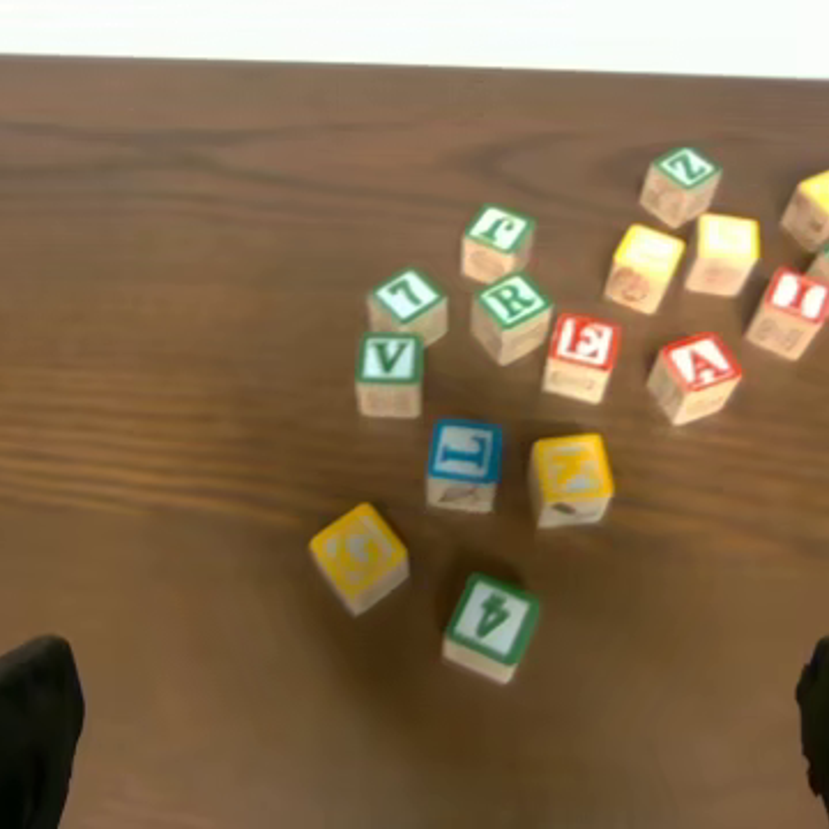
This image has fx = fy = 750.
Of the yellow cube at (360, 553) and the red-lettered wooden cube at (583, 337), the camera is farther from the red-lettered wooden cube.
A gripper closing on the yellow-topped cube at (645, 261) needs an opening of about 3.1 cm.
The red-lettered wooden cube at (583, 337) measures 2.9 cm across.
